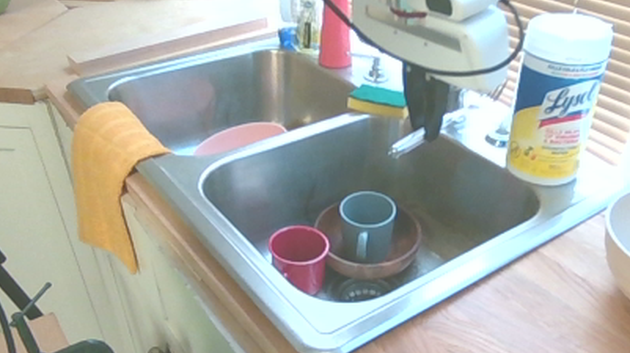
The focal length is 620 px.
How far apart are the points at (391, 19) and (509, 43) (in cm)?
13.1
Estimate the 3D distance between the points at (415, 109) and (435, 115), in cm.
2.5
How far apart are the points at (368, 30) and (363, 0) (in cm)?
3.3
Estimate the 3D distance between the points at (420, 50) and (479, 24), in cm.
8.9
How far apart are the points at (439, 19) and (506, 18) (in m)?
0.060
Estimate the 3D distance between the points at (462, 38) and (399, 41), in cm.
9.3
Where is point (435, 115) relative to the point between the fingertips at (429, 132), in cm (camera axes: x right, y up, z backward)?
0.3, 1.5, 3.1
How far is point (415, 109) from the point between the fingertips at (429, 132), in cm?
3.6
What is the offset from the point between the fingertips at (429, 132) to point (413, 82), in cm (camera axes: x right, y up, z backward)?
-2.3, 4.8, 4.4
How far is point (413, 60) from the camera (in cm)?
63.6
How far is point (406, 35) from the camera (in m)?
0.625
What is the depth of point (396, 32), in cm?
63.4
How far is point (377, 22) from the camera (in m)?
0.652
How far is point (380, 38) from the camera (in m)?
0.661
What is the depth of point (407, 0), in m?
0.562
